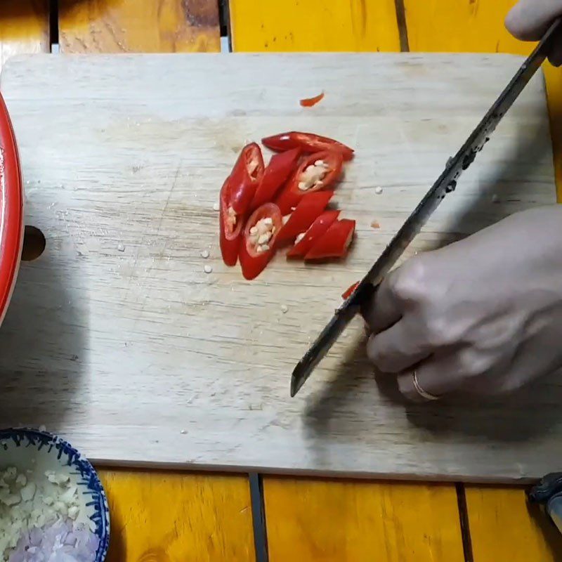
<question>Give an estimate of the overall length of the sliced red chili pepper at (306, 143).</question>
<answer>approximately 47 mm</answer>
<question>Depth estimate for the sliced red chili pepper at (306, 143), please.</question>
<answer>approximately 552 mm</answer>
